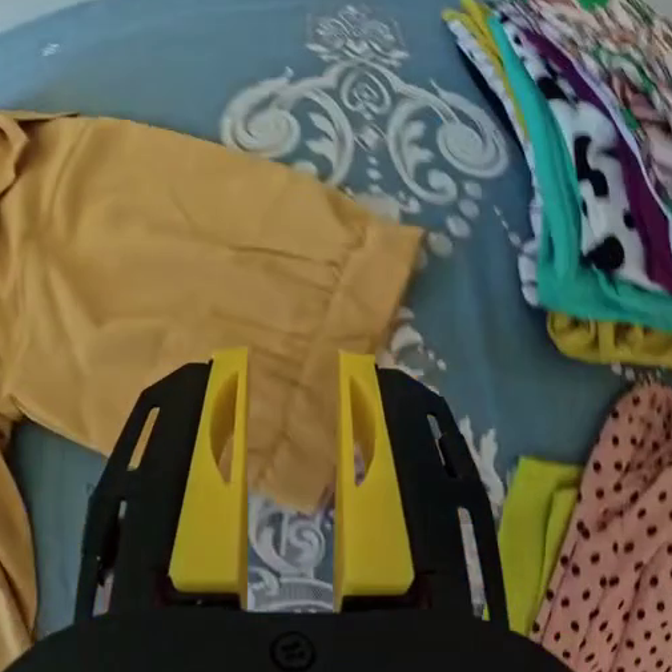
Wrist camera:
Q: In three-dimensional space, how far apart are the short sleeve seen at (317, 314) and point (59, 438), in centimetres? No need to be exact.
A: It comes to 21 centimetres.
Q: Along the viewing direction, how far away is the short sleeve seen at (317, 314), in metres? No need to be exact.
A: 0.24 metres, roughly.
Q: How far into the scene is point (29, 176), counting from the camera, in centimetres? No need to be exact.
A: 25 centimetres or so.
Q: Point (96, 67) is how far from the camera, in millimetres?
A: Close to 311 millimetres.
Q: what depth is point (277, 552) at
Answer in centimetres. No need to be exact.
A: It's 21 centimetres away.
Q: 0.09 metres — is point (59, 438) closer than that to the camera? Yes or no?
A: no
